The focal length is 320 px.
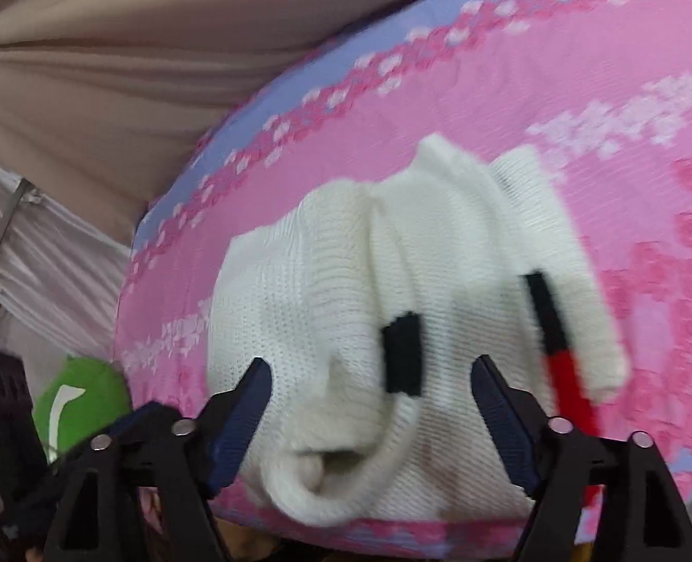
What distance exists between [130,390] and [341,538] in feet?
1.809

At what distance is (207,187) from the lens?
563 mm

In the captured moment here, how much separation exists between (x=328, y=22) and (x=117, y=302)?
2.926 feet

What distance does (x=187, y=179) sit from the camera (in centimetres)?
67.6

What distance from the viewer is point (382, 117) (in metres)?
0.328

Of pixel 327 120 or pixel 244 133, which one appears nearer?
pixel 327 120

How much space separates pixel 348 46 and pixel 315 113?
18.6 cm

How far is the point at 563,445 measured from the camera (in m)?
0.058

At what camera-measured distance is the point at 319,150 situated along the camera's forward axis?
0.375 metres

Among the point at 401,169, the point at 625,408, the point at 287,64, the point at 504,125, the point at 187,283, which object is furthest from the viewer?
the point at 287,64

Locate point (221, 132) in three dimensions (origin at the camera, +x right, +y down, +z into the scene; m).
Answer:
(-0.312, -0.362, 0.667)

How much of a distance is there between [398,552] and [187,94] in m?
0.881

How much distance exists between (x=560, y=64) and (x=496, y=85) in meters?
0.079

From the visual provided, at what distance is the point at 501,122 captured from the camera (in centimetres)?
23.1

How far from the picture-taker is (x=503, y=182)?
0.655ft

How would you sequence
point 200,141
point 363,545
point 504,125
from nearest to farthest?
point 363,545
point 504,125
point 200,141

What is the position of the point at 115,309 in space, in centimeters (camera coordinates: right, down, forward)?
(-67.2, 8.1, 73.2)

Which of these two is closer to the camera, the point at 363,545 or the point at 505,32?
the point at 363,545

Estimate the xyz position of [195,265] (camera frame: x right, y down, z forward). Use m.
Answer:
(-0.246, -0.025, 0.472)

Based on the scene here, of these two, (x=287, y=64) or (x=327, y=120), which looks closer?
(x=327, y=120)

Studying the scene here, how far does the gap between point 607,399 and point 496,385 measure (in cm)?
10.8

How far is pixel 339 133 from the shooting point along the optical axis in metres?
0.364

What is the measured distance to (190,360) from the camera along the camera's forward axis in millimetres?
391
